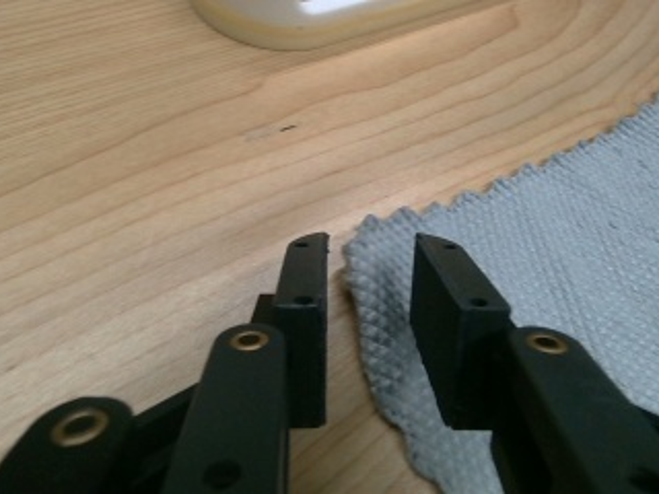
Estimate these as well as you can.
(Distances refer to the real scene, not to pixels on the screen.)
Point (159, 79) from point (604, 299), distance? No need to be exact.
Answer: ~15 cm
How far into the scene is point (509, 256), counting from the camera? No need to be exact.
Answer: ~13 cm
Depth estimate for point (604, 299), please. No need to be exact.
Answer: ~13 cm
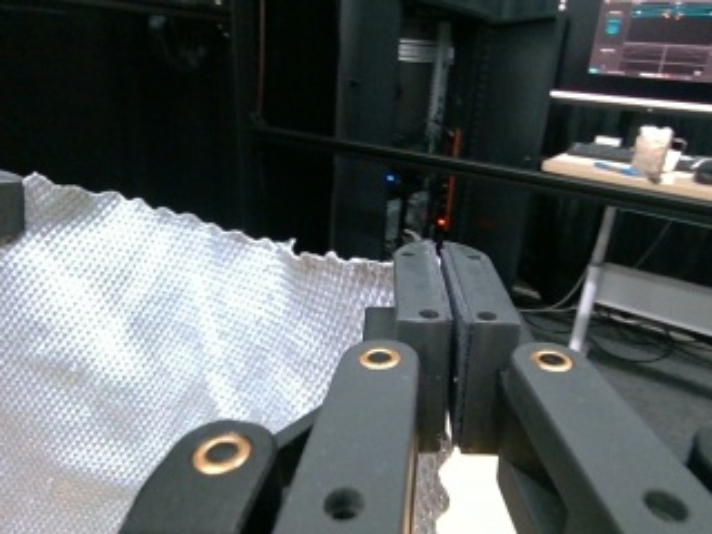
Point (434, 78) from point (174, 259), distance? No need to be exact.
Answer: ~190 cm
How far into the scene is point (239, 210), counting from the camera? No need to be exact.
Answer: ~148 cm
Depth estimate for point (410, 339), please. No need to be exact.
Answer: ~8 cm
